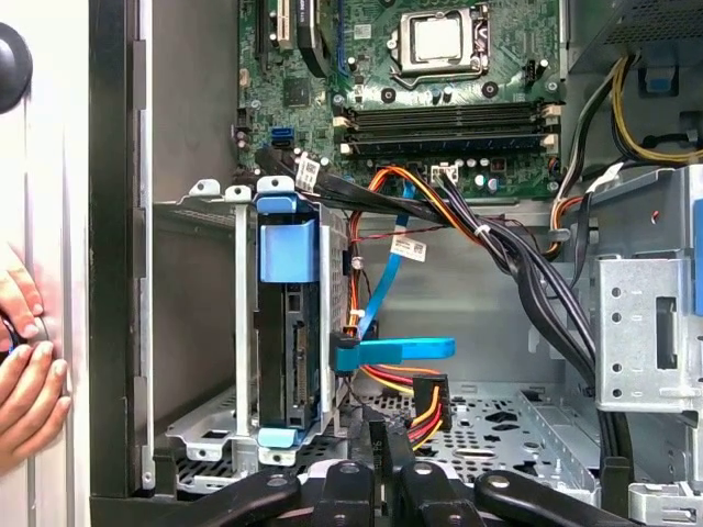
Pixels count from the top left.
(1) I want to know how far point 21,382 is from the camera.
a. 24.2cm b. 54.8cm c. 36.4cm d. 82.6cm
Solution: c
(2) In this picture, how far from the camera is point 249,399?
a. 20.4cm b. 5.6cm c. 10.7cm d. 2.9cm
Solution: a
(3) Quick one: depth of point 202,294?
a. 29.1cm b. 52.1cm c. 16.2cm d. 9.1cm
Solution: a
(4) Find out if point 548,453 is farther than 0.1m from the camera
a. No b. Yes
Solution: b
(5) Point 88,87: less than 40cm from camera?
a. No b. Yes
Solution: b
